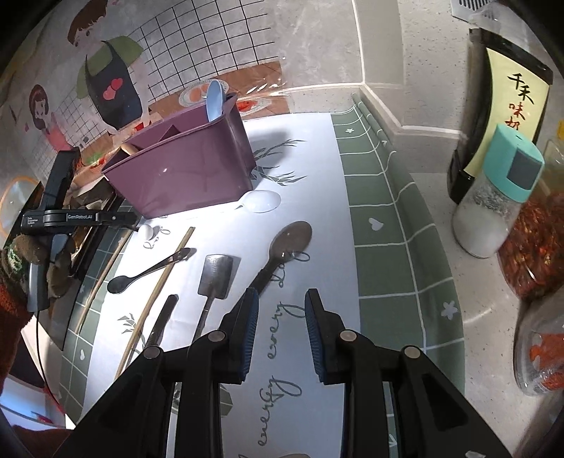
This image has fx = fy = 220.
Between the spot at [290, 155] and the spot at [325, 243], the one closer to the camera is the spot at [325, 243].
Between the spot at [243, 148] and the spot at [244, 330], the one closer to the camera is the spot at [244, 330].
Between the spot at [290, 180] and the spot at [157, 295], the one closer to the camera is the spot at [157, 295].
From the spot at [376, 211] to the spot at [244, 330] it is 173mm.
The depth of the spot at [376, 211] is 199mm.
